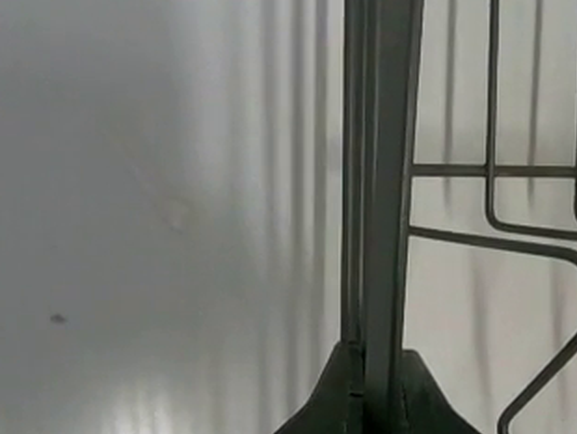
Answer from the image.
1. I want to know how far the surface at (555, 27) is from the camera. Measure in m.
0.221
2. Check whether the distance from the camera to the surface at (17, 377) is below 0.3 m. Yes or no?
yes
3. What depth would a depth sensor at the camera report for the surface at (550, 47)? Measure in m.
0.221
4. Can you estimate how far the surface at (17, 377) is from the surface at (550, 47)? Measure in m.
0.177
